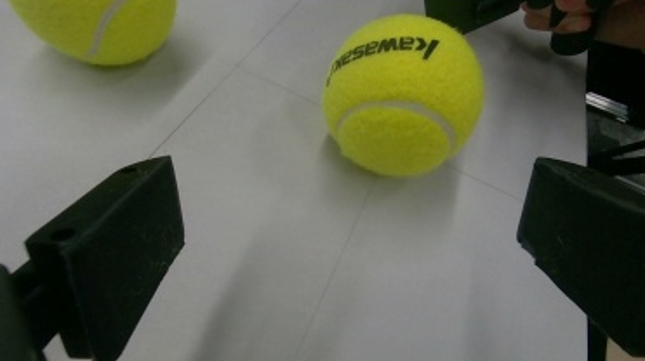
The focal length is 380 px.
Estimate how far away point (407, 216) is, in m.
0.174
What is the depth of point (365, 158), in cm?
15.8
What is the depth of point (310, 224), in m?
0.160
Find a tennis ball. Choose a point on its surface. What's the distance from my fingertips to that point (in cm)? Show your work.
Where the fingertips would meet: pixel (343, 190), depth ≈ 10.8 cm
Tennis ball: pixel (402, 96), depth ≈ 13.3 cm
Ahead = object depth − fingertip depth = 13.3 − 10.8 = 2.5 cm
Right of the fingertips ≈ 2.2 cm
Down from the fingertips ≈ -3.5 cm
Distance = √(ahead² + right² + down²) = √(2.5² + 2.2² + (-3.5)²) = 4.8 cm
